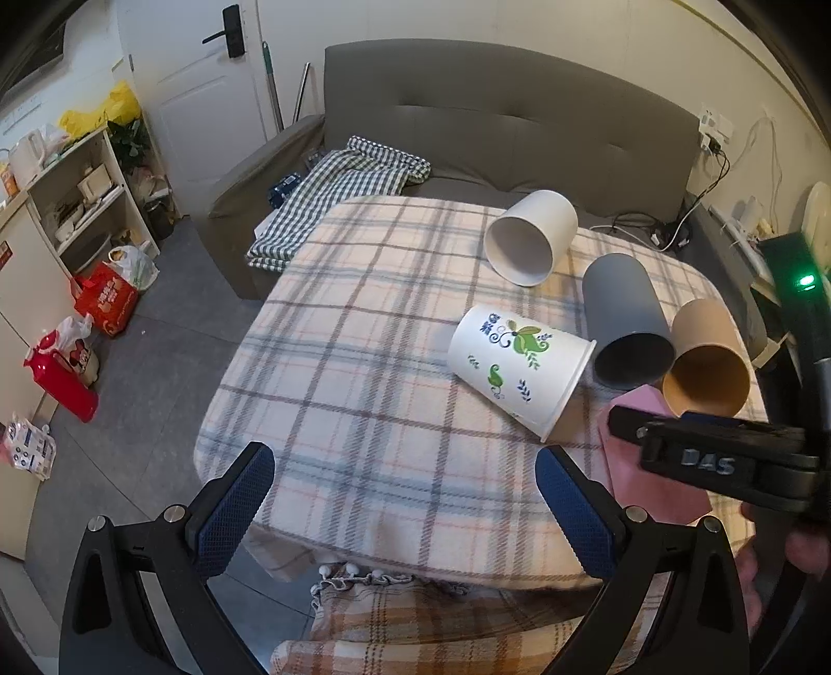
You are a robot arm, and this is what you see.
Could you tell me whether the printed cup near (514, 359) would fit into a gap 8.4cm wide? Yes
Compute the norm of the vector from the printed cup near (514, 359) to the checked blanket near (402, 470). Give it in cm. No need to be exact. 10cm
